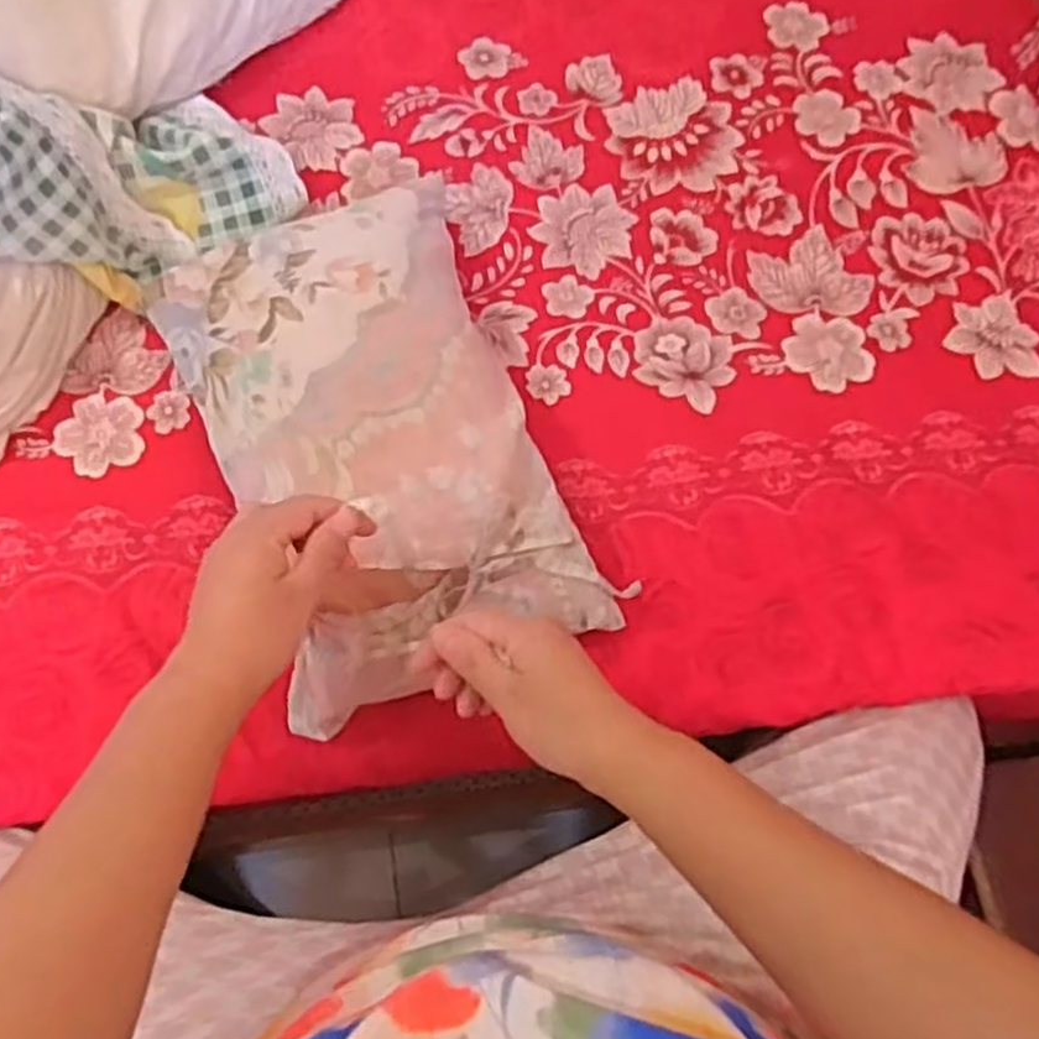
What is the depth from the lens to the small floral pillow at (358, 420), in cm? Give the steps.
Opposite edges: (250, 238), (421, 690)
Actual size parallel to the image plane ≈ 33.9 cm
Size in the image = √((421 - 250)² + (690 - 238)²) = 483 px
Focal length ≈ 950 px
Depth = focal length × actual size / size in the image = 950 × 33.9 / 483 = 66.7 cm
